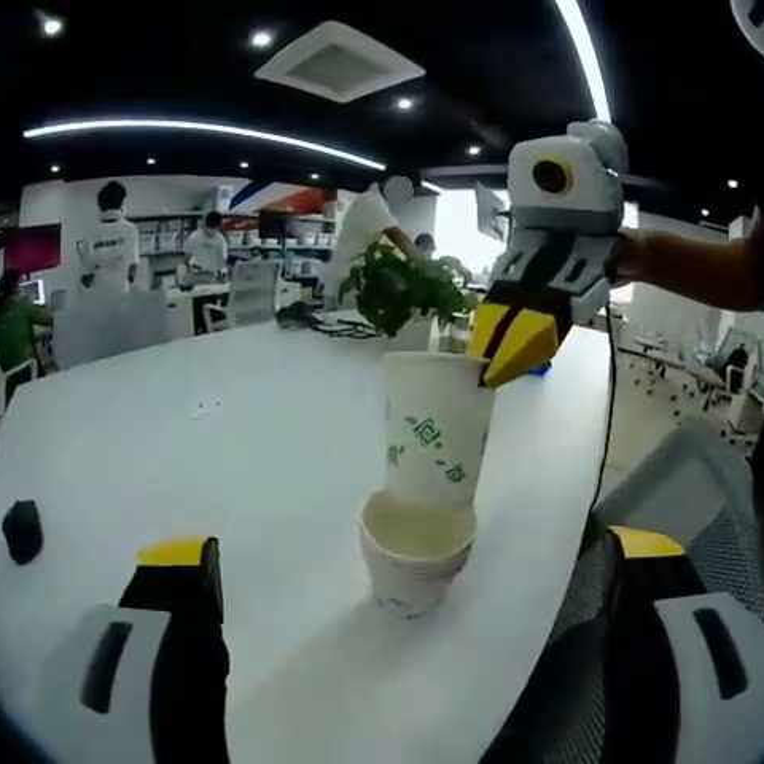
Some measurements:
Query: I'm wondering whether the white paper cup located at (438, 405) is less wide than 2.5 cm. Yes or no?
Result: no
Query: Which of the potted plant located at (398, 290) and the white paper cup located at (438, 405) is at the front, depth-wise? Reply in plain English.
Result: The white paper cup is nearer.
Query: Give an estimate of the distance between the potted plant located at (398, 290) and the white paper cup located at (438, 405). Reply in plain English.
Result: I'd say 70.4 cm.
